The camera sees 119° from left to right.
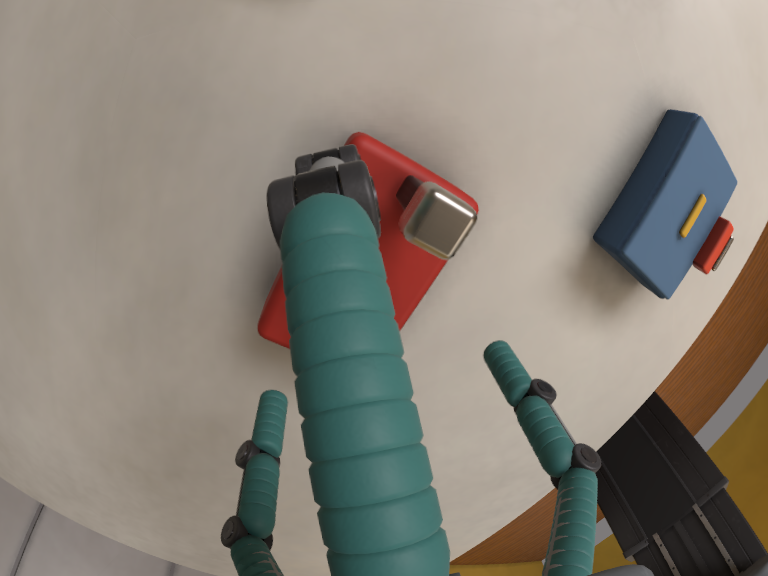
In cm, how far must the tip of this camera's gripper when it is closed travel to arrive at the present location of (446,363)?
17.6

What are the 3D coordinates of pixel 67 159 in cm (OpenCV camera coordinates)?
(-25.1, -10.2, 20.4)

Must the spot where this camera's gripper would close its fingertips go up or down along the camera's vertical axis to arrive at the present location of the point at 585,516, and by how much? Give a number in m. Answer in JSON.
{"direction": "down", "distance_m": 0.059}

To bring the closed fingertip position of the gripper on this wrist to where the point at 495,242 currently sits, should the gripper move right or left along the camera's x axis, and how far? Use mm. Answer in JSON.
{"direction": "right", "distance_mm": 94}

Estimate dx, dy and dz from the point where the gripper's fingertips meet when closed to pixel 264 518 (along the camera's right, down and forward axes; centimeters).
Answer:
(-4.1, 7.5, -5.3)

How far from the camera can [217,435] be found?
0.347 metres

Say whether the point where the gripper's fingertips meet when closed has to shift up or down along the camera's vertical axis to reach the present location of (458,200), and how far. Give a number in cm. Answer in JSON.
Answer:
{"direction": "up", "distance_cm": 5.2}

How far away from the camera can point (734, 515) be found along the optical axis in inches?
14.50

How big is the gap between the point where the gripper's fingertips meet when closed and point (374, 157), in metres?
0.090

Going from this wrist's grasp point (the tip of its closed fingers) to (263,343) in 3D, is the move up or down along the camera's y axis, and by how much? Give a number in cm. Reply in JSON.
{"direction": "down", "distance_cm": 3.1}

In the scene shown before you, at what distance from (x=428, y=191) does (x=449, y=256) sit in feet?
0.095

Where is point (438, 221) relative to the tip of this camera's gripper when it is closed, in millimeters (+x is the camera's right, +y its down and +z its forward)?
(28, -43, -31)

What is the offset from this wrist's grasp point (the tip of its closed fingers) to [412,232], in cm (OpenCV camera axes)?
(1.8, -3.9, -3.0)

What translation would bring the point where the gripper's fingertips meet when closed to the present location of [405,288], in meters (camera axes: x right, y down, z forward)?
(0.020, -0.016, 0.057)

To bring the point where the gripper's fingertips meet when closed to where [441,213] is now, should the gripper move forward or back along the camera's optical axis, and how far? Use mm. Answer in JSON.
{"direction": "back", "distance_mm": 33}

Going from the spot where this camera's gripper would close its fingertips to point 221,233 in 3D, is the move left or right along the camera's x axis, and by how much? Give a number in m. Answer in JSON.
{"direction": "left", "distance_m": 0.114}

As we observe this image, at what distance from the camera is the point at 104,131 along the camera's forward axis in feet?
0.661

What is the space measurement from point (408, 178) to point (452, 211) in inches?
2.43

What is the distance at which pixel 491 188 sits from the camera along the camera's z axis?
0.259 m
